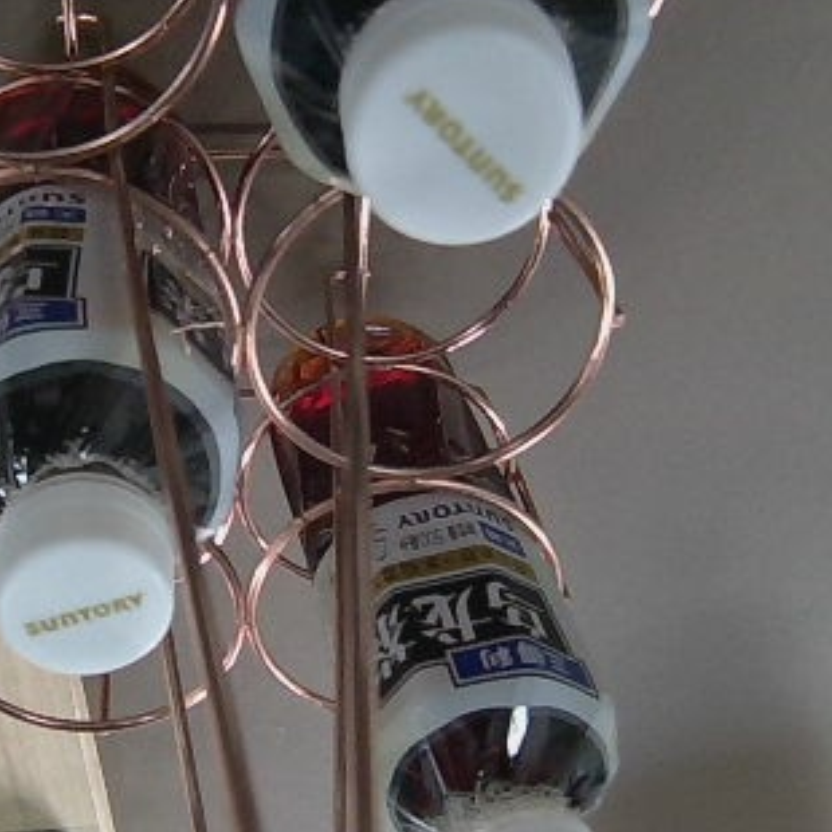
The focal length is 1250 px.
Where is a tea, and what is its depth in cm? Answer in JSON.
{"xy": [449, 73], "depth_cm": 19.0}
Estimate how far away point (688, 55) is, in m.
0.372
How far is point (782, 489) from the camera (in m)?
0.488
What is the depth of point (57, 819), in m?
0.600
